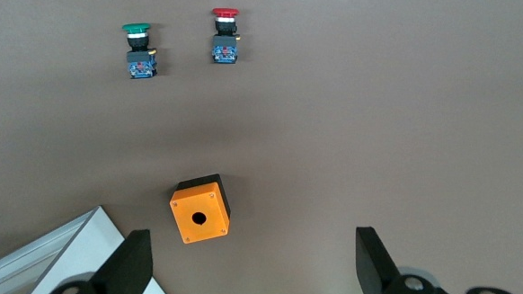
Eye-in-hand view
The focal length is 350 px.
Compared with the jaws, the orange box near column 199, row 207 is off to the left.
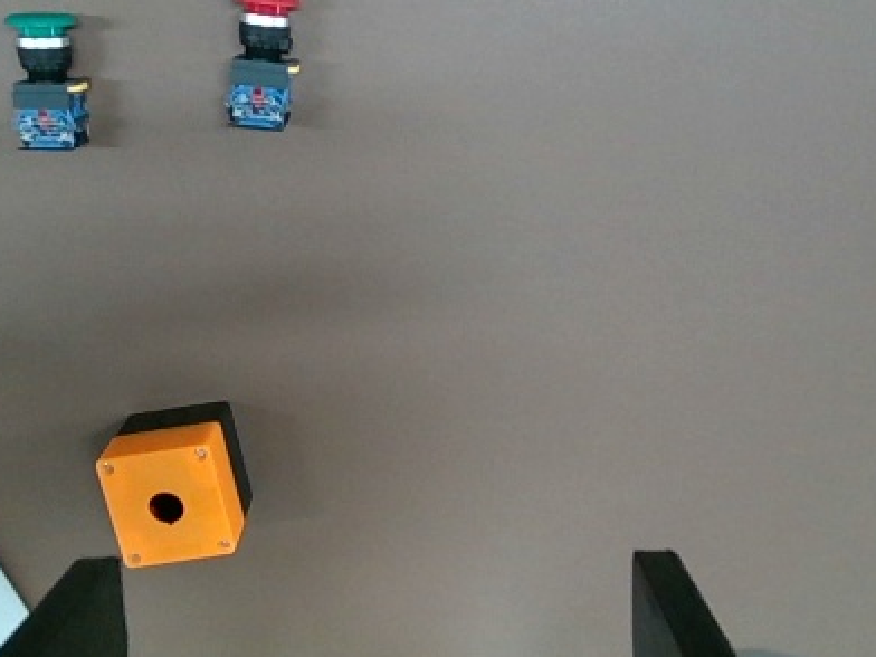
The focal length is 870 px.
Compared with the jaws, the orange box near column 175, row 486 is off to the left.
